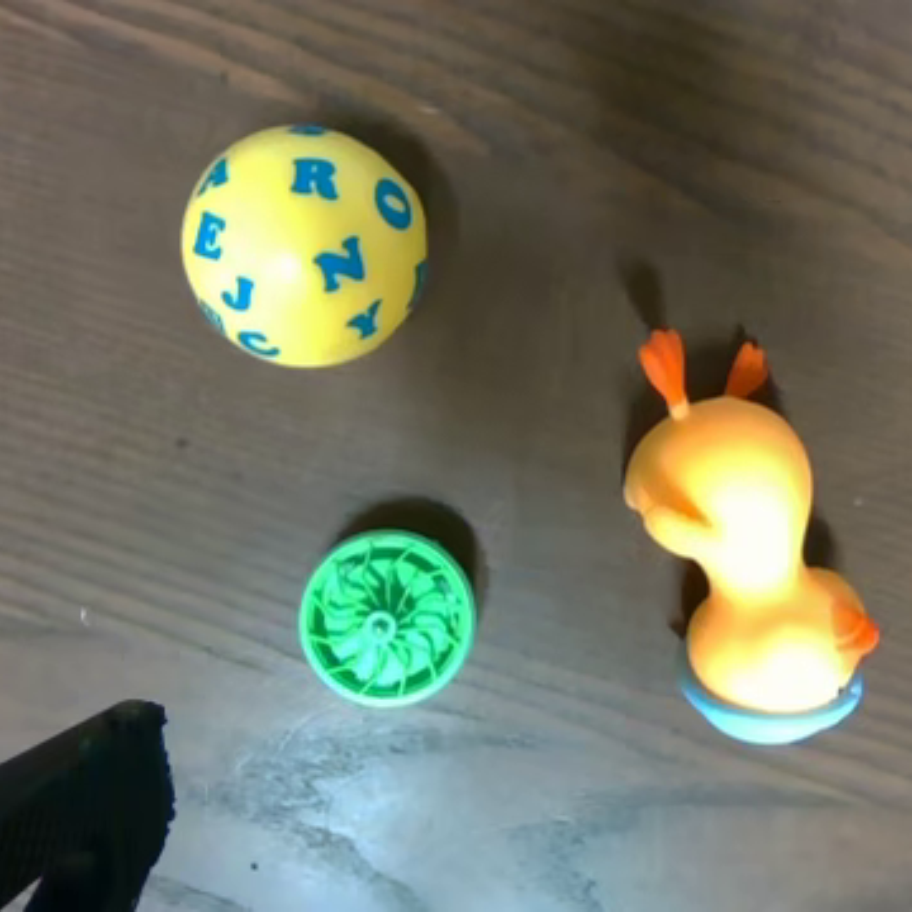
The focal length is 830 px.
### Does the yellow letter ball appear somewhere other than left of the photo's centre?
no

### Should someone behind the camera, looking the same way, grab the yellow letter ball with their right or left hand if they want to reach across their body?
right

